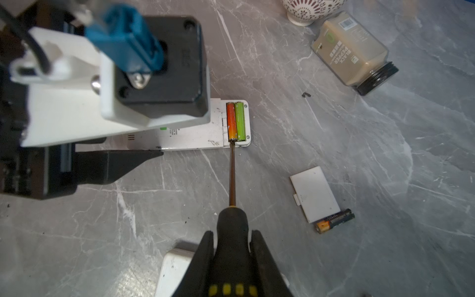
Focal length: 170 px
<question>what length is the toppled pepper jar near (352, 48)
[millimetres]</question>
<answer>103 mm</answer>
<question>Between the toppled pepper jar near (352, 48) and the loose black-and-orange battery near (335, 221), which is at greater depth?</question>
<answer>The toppled pepper jar</answer>
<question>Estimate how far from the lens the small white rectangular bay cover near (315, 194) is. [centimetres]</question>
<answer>18.9 cm</answer>
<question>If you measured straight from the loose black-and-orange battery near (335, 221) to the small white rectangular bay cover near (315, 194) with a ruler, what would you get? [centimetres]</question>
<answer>3.1 cm</answer>
